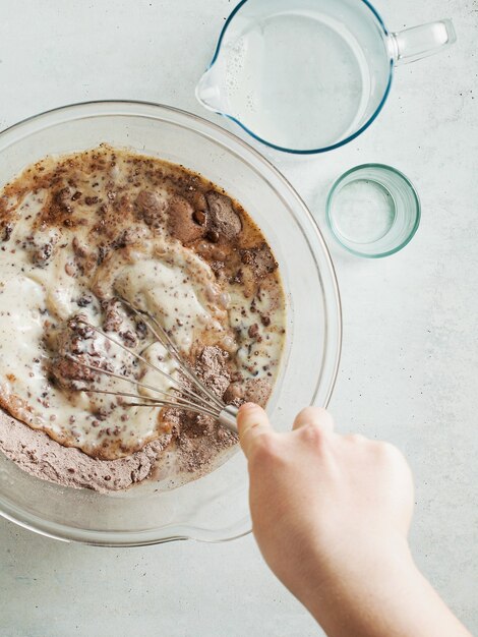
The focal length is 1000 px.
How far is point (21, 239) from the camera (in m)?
0.588
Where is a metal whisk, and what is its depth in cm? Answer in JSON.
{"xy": [185, 397], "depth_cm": 59.0}
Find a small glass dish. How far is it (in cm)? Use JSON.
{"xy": [373, 211], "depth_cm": 61.8}
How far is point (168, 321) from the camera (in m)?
0.591
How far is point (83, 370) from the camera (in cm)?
58.3
